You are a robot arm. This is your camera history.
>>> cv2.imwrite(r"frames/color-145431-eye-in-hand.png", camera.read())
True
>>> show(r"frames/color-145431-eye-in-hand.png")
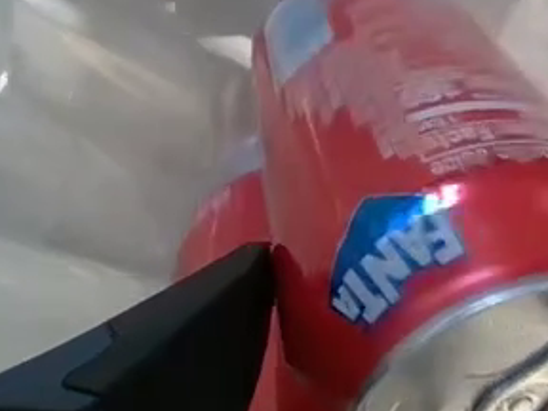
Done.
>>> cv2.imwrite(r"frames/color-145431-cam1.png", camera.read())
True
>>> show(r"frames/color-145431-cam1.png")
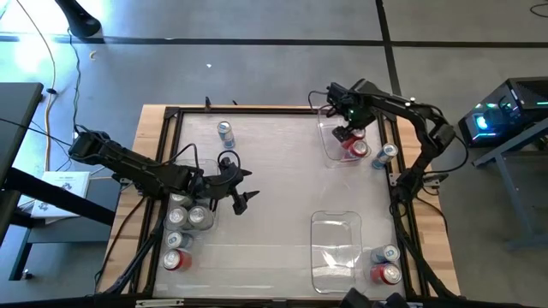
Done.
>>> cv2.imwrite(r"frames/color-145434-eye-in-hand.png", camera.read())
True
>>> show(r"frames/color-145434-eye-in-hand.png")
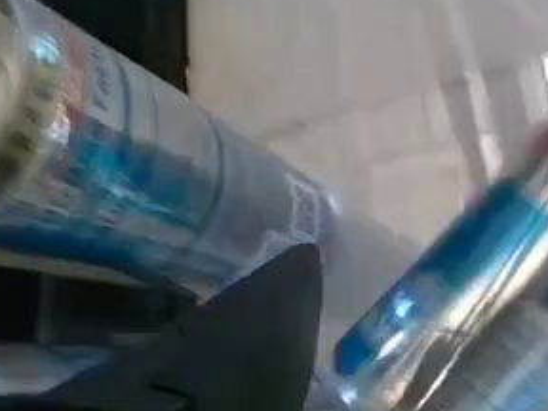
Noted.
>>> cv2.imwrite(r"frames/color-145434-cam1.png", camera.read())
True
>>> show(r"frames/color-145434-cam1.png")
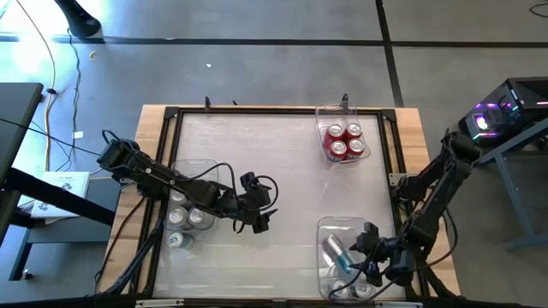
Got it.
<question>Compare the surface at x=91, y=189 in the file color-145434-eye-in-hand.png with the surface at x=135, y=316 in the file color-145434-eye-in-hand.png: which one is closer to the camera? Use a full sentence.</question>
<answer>Depth-wise, of the surface at x=91, y=189 in the file color-145434-eye-in-hand.png and the surface at x=135, y=316 in the file color-145434-eye-in-hand.png, the nearer is the surface at x=91, y=189 in the file color-145434-eye-in-hand.png.</answer>
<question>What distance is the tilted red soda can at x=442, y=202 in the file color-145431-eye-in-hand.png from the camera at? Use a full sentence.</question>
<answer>Relative to the camera, the tilted red soda can at x=442, y=202 in the file color-145431-eye-in-hand.png sits at a depth of 7.9 centimeters.</answer>
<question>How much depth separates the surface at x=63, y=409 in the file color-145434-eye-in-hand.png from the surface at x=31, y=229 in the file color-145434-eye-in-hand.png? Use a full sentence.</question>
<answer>Relative to the surface at x=63, y=409 in the file color-145434-eye-in-hand.png, the surface at x=31, y=229 in the file color-145434-eye-in-hand.png is further back by 8.5 centimeters.</answer>
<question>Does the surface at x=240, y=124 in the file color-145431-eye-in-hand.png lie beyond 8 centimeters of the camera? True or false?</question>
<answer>True</answer>
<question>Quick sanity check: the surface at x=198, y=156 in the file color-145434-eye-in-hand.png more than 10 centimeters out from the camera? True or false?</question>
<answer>True</answer>
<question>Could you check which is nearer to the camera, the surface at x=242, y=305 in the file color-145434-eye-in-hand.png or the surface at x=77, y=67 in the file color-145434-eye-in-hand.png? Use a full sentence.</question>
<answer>Of the surface at x=242, y=305 in the file color-145434-eye-in-hand.png and the surface at x=77, y=67 in the file color-145434-eye-in-hand.png, the camera is closer to the surface at x=242, y=305 in the file color-145434-eye-in-hand.png.</answer>
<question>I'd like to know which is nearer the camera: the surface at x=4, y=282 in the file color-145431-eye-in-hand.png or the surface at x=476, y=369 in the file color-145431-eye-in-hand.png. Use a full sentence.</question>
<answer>Checking the surface at x=4, y=282 in the file color-145431-eye-in-hand.png against the surface at x=476, y=369 in the file color-145431-eye-in-hand.png, the one with less depth is the surface at x=476, y=369 in the file color-145431-eye-in-hand.png.</answer>
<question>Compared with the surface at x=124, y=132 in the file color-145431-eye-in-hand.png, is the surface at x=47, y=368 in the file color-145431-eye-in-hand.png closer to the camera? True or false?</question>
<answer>True</answer>
